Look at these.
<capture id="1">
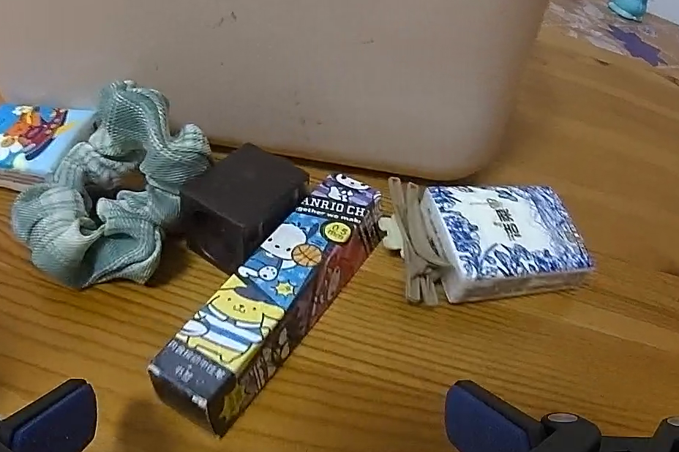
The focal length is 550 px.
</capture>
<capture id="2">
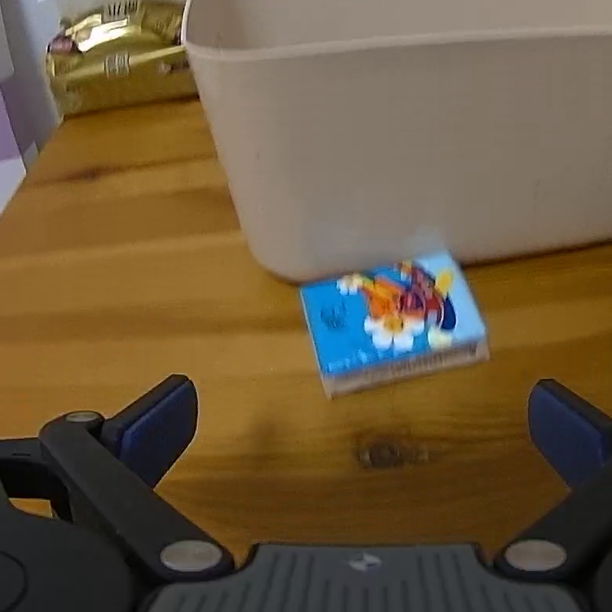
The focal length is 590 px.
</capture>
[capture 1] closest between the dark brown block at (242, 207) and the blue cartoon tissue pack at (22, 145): the dark brown block
